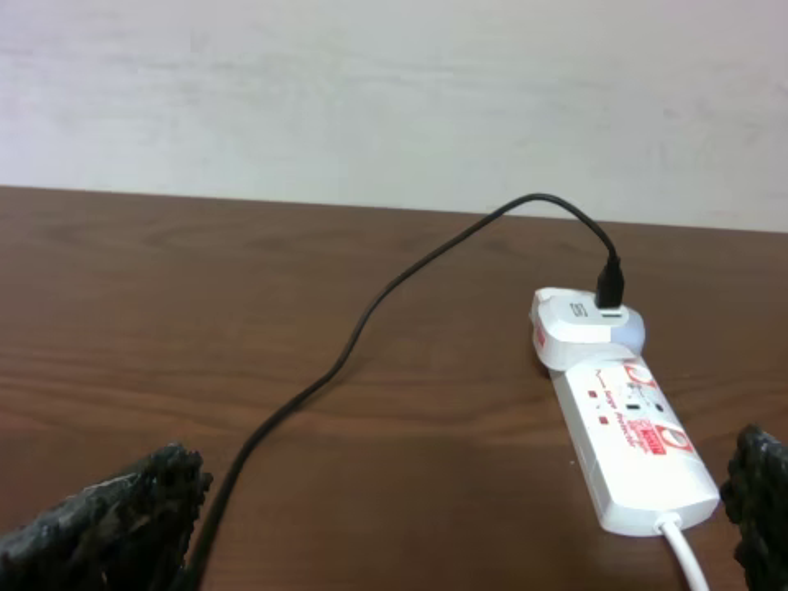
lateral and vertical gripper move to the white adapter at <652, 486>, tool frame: 10.4 cm right / 13.3 cm down
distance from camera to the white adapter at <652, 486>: 27.3 cm
